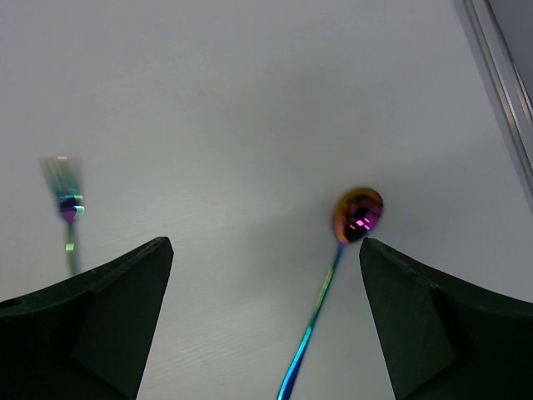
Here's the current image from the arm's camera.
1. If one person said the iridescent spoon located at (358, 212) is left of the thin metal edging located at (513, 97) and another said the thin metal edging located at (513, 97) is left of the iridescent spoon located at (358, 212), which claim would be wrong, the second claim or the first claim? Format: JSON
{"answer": "the second claim"}
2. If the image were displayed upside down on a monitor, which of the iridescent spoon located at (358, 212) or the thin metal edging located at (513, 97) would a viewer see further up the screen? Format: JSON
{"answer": "the iridescent spoon"}
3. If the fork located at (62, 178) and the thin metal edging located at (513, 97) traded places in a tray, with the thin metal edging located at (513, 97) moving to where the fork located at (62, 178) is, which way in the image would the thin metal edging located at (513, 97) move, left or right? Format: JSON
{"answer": "left"}
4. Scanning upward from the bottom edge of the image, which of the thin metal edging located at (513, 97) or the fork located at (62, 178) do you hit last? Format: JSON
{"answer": "the thin metal edging"}
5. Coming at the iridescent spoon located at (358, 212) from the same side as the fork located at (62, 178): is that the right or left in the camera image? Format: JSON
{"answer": "left"}
